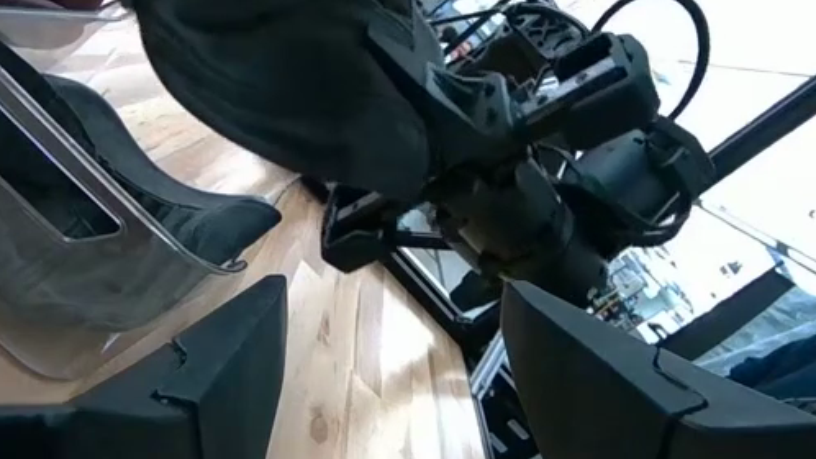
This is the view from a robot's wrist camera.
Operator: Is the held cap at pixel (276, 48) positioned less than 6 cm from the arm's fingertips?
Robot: No.
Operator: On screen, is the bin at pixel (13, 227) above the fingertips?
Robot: Yes.
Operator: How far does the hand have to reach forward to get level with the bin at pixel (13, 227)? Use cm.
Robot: 10.6 cm in the pointing direction.
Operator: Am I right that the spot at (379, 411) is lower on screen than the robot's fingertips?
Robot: Yes.
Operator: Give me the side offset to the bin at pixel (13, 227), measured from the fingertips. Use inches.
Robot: Maybe 6.1 in left.
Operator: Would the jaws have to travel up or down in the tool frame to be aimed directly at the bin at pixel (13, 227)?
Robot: It's down.
